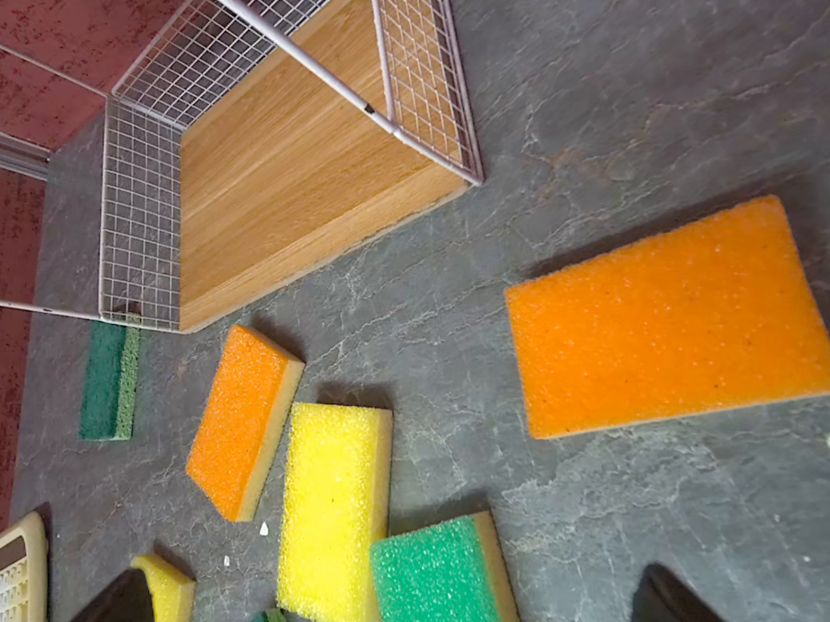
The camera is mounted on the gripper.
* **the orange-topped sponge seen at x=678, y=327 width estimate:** 0.068 meters
